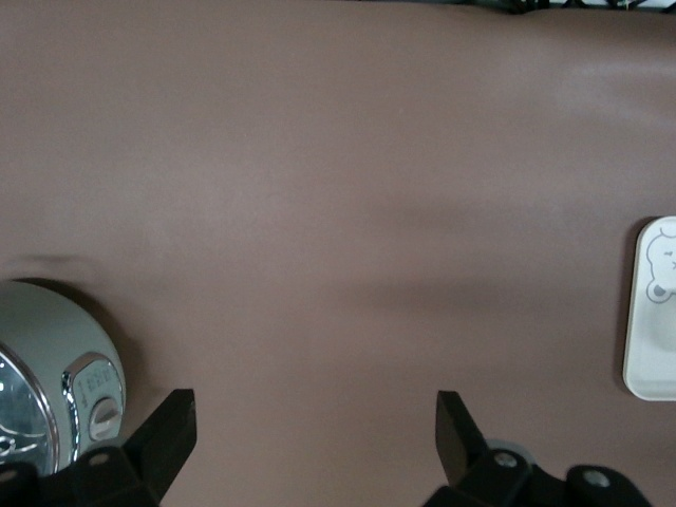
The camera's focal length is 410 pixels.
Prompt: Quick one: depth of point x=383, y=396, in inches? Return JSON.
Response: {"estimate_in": 19.6}

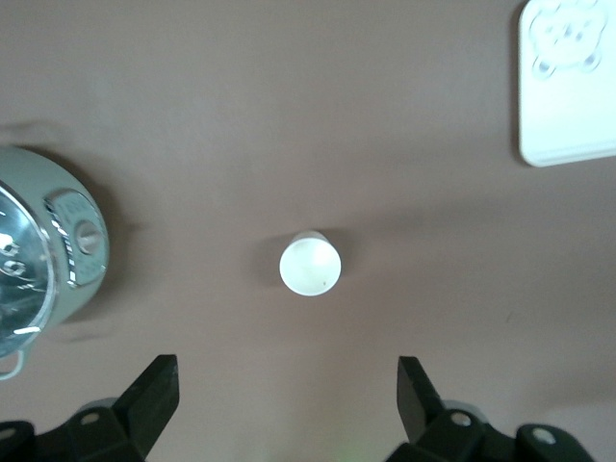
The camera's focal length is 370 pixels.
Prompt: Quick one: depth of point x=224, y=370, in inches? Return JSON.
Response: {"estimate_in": 23.7}

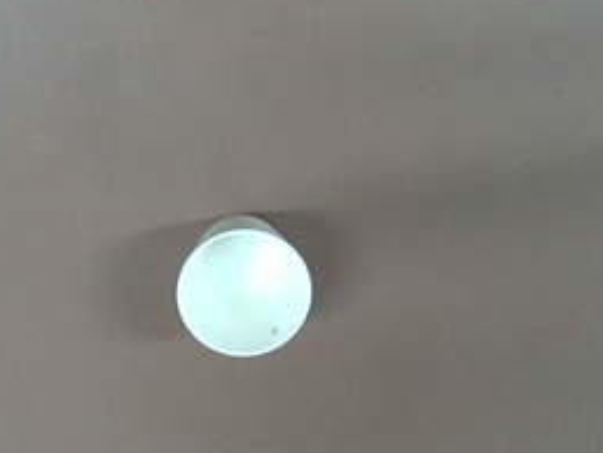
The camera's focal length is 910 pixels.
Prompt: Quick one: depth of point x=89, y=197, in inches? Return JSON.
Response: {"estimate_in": 23.1}

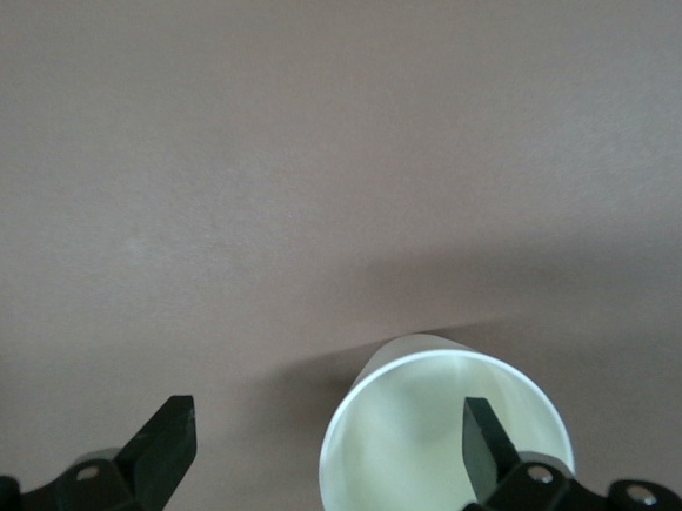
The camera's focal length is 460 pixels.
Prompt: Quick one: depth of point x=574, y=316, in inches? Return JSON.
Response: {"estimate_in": 8.6}

